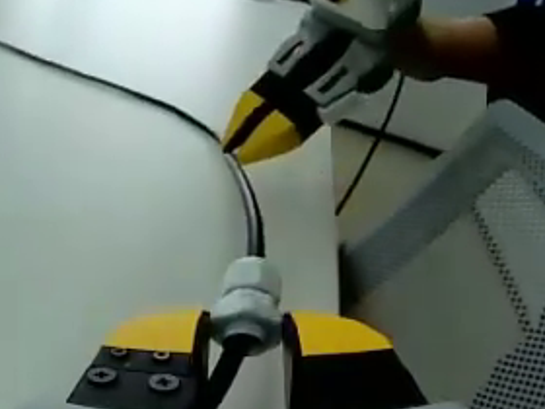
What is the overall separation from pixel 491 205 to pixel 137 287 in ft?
0.731

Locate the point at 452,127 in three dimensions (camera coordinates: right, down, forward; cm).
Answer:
(114.4, -44.4, 239.8)

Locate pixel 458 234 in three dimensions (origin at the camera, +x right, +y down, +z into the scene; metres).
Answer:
(0.122, 0.024, 0.252)

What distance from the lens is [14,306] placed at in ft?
0.612

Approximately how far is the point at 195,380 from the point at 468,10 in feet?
8.095

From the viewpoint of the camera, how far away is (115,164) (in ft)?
1.041

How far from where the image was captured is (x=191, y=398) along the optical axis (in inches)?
3.00

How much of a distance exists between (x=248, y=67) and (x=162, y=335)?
57.4 centimetres

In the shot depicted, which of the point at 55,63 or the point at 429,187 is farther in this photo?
the point at 55,63

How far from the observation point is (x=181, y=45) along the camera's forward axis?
2.007ft

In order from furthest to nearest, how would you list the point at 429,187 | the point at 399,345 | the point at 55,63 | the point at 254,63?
the point at 254,63 > the point at 55,63 > the point at 429,187 > the point at 399,345

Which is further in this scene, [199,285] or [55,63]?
[55,63]

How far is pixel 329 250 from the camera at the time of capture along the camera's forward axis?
0.315m

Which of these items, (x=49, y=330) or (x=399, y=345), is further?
(x=399, y=345)

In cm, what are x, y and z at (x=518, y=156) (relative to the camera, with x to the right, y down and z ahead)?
(15.6, -2.3, 22.7)

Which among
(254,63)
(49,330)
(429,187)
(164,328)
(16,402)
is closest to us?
(164,328)

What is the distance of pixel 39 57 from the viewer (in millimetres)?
425

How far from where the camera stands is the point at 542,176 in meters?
0.210

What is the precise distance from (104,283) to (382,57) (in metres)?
0.236

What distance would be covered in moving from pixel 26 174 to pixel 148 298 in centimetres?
14.0

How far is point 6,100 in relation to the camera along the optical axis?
0.331 metres

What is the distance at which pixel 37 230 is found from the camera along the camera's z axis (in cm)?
23.3

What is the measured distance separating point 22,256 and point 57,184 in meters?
0.078
